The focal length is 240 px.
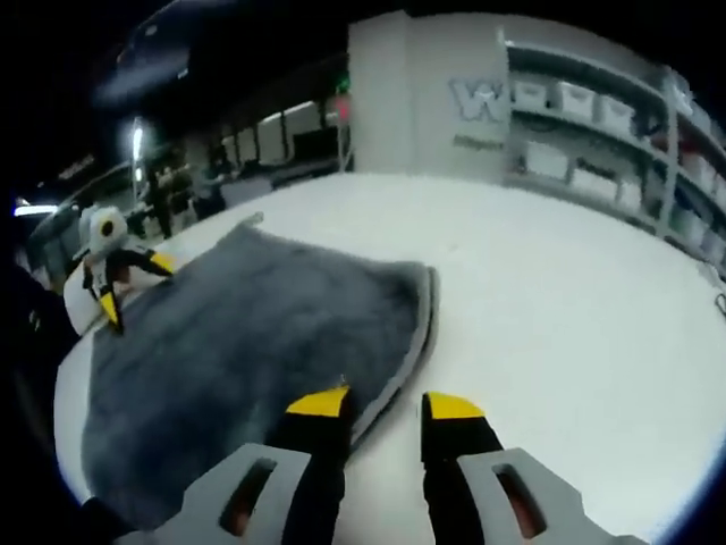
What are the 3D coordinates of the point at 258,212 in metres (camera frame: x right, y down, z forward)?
(-0.305, -0.177, 0.541)

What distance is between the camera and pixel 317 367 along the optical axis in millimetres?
130

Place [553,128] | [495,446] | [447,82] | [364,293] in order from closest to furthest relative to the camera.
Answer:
[495,446] → [364,293] → [553,128] → [447,82]

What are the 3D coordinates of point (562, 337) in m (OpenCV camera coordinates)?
(0.154, 0.046, 0.155)

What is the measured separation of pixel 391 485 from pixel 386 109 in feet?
9.029

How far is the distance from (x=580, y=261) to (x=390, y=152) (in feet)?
8.172

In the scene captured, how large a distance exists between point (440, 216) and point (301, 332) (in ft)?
1.122

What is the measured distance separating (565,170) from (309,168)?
243.4cm

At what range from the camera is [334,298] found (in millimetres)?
184

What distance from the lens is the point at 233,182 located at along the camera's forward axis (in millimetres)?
2093

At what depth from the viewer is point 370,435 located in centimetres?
11.4

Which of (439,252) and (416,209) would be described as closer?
(439,252)

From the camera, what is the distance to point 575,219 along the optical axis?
0.431m

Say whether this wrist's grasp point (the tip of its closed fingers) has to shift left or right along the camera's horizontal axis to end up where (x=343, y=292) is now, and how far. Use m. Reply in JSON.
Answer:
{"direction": "left", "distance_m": 0.039}

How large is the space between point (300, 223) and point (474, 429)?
436 mm

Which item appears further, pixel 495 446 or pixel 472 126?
pixel 472 126

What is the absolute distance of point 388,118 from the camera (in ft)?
6.935

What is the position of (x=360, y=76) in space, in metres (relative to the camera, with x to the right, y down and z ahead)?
(-0.197, -2.248, 1.913)

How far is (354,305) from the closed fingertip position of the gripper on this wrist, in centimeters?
6.6

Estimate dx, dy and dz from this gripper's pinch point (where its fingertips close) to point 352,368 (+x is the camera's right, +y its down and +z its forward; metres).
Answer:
(-0.026, -0.007, 0.002)

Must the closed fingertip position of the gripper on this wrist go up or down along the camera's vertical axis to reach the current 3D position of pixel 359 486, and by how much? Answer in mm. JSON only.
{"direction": "down", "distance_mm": 45}

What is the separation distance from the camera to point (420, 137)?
2218 millimetres

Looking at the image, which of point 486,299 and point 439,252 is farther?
point 439,252

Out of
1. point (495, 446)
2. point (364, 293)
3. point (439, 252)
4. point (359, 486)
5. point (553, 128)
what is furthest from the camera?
point (553, 128)

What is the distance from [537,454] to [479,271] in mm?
196

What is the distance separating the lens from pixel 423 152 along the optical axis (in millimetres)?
2299

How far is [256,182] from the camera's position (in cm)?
191.1
